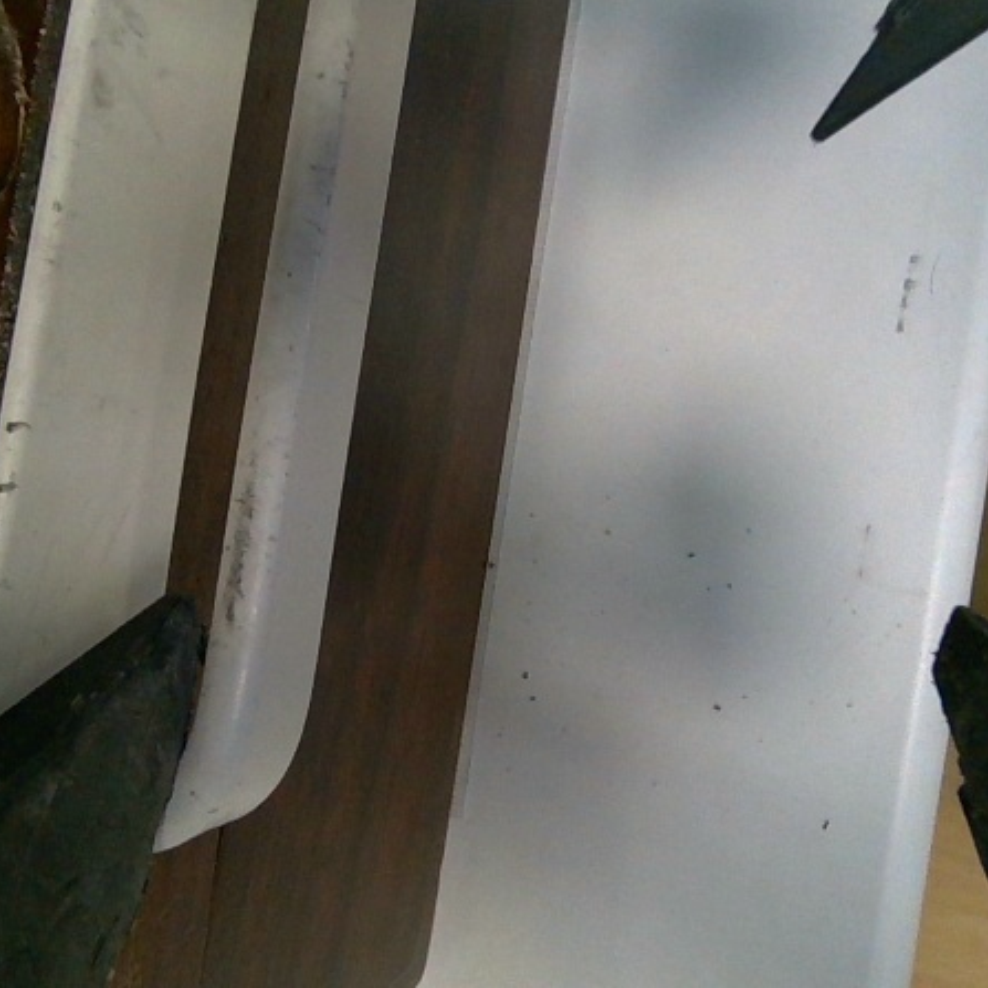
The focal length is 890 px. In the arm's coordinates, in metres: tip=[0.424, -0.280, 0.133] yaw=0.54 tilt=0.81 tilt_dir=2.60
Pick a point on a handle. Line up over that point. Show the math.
Handle: at (301, 370)
Spot straight below the gripper: (755, 628)
Gap right in the picture ≈ -0.024 m
Gap up in the picture ≈ 0.028 m
Picture right, in the arm's axes = (cos(yaw), sin(yaw)) = (cos(0.54), sin(0.54)) = (0.858, 0.514)
Picture up, in the arm's axes = (-sin(yaw), cos(yaw)) = (-0.514, 0.858)
Move = gap right × picture right + gap up × picture up = -0.024 × (0.858, 0.514) + 0.028 × (-0.514, 0.858) = (-0.035, 0.012) m
Target = tip + move = (0.424, -0.280) + (-0.035, 0.012) = (0.389, -0.268) m
Length of the move = √((-0.035)² + 0.012²) = 0.037 m
Lined up to begin with (within 0.02 m)? 0.037 ≥ 0.02, so no
